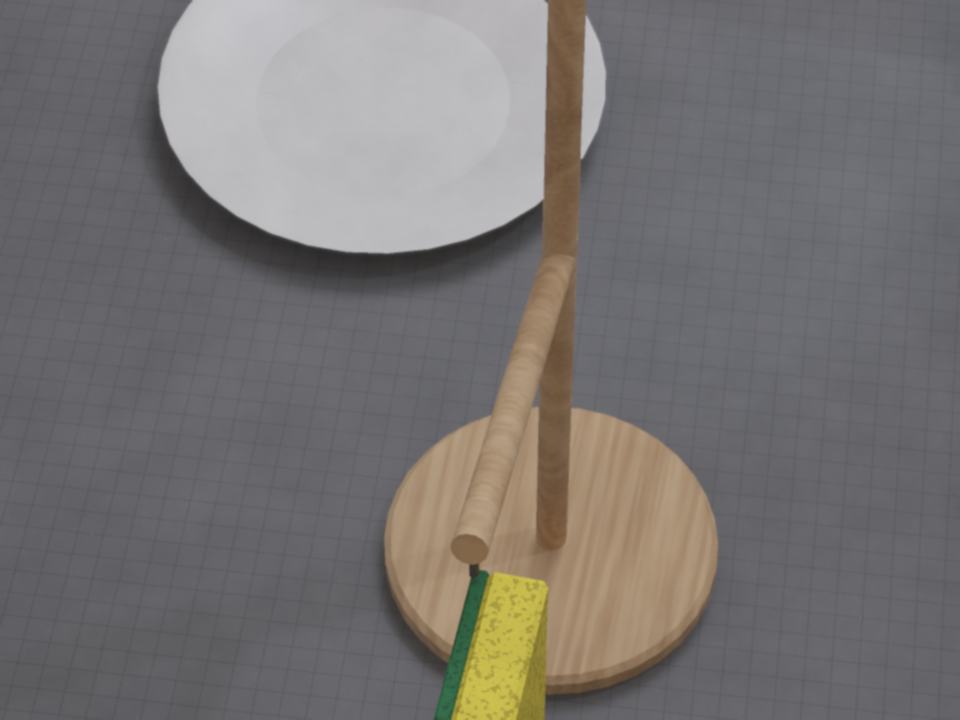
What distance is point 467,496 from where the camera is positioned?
1.080 meters

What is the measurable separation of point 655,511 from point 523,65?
0.938ft

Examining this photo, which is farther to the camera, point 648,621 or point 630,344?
point 630,344

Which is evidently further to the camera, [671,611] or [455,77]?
[455,77]

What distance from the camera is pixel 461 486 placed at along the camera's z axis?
4.570 ft

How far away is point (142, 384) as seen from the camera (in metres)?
1.446

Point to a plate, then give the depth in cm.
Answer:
(367, 115), 154.3 cm

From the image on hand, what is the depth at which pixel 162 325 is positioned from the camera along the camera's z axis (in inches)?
57.76

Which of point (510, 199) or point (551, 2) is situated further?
point (510, 199)

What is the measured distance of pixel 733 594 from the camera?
4.508ft

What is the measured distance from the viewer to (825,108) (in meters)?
1.550

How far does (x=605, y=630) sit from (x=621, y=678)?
0.88 inches

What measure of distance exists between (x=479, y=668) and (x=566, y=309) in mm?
214

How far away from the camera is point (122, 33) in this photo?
1583mm

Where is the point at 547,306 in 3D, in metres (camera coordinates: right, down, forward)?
(0.026, -0.021, 1.174)

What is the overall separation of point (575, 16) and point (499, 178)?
41.5 centimetres

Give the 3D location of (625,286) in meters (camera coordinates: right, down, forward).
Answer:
(0.071, -0.036, 1.481)

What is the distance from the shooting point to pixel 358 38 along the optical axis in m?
1.575
